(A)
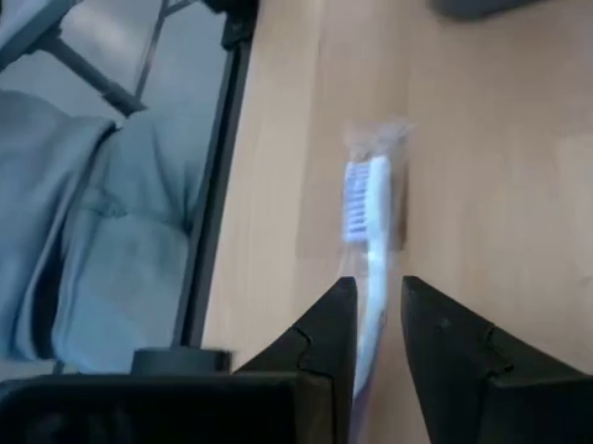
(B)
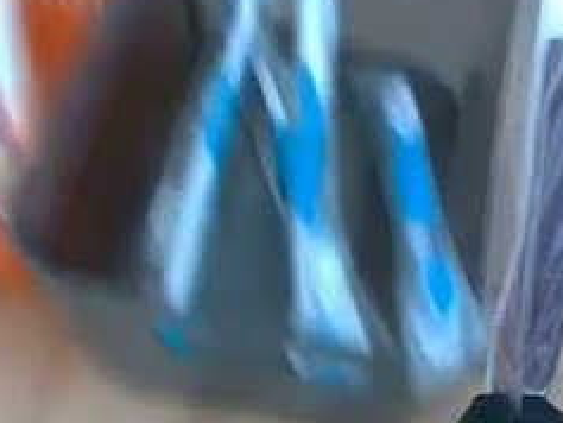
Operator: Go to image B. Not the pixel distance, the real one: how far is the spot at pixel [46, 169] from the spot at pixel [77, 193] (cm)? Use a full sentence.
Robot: From the spot at pixel [46, 169] to the spot at pixel [77, 193] it is 2.0cm.
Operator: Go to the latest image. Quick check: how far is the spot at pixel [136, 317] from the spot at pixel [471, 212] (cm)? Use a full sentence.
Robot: The spot at pixel [136, 317] and the spot at pixel [471, 212] are 14.2cm apart.
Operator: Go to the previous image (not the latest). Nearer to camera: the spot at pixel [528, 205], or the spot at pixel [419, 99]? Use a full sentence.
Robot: For the spot at pixel [528, 205] versus the spot at pixel [419, 99], closer to the camera is the spot at pixel [528, 205].
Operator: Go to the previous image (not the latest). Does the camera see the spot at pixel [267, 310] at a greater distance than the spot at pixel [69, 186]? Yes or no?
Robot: no
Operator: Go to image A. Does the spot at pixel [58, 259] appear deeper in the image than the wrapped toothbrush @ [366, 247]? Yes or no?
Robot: yes
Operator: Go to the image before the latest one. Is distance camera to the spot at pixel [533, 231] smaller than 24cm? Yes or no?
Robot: yes
